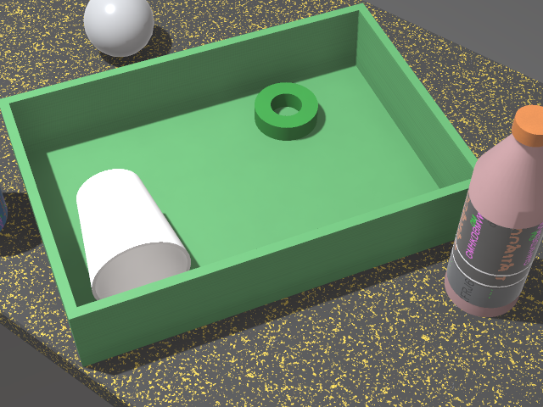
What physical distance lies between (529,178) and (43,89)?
0.459m

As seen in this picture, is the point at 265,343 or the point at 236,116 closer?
the point at 265,343

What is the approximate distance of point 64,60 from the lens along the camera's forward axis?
3.360 ft

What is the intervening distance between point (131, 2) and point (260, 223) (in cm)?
28.2

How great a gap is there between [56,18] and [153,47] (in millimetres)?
123

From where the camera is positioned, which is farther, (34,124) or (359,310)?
(34,124)

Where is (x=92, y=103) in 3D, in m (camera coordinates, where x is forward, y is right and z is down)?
(0.918, -0.174, -0.098)

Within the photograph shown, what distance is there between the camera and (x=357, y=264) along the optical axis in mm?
841

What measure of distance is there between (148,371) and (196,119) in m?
0.292

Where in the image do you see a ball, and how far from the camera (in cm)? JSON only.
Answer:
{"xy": [119, 25], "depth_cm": 97.4}

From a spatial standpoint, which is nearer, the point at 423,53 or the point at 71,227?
the point at 71,227

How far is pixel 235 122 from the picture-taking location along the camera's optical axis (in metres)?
0.964

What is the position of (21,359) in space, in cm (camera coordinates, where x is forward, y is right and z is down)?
(152.0, -40.4, 25.2)

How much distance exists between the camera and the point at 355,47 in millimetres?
1004

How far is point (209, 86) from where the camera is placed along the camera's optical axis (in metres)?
0.964

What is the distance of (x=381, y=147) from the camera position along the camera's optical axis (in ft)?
3.096

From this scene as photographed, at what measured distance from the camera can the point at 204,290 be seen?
774 mm

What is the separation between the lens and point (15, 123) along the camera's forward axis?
899mm
